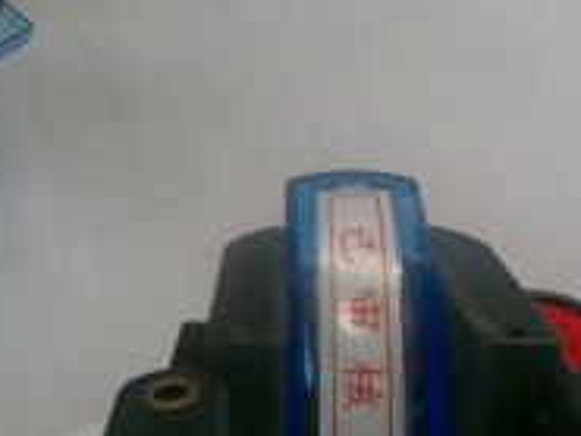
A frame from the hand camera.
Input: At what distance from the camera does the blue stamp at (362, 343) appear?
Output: About 0.086 m from the camera.
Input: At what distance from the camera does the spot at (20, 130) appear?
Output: About 0.387 m from the camera.
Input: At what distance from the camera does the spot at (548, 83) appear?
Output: About 0.381 m from the camera.
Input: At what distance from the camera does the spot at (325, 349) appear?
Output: About 0.086 m from the camera.
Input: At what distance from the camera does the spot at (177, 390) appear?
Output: About 0.072 m from the camera.
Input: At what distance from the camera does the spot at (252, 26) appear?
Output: About 0.441 m from the camera.
